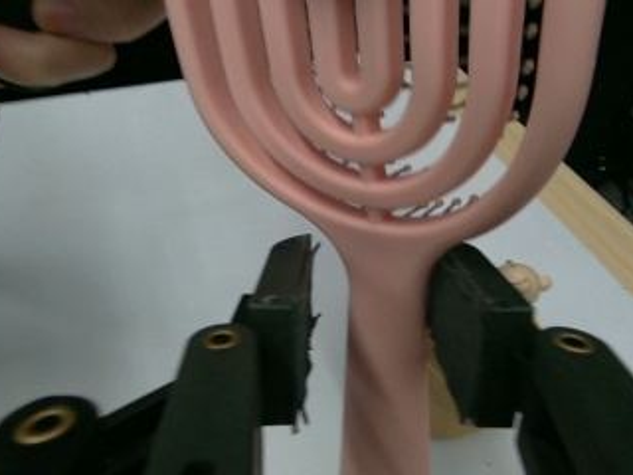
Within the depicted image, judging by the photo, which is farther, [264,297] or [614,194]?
[614,194]

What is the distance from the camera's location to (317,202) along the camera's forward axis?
81 millimetres

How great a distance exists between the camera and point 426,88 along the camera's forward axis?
0.230ft

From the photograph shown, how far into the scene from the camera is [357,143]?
74 mm

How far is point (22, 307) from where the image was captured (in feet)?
1.002

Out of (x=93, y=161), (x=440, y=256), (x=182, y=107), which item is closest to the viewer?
(x=440, y=256)

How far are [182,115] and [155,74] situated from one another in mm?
122

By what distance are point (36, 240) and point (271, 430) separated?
237 millimetres

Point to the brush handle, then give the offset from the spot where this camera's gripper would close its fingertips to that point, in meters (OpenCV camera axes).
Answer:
(388,327), offset (0.003, 0.012, -0.026)

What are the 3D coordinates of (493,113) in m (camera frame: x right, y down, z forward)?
(0.028, -0.020, 0.067)

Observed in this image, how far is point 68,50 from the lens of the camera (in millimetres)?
125

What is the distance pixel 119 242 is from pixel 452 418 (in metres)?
0.275

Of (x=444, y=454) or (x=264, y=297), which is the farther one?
(x=444, y=454)

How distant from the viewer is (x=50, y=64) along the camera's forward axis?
124 mm

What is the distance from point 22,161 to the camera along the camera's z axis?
1.291ft

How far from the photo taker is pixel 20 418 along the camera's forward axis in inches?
2.24

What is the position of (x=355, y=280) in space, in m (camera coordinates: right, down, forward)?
(0.008, 0.009, 0.086)

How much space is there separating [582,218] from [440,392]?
0.314 meters
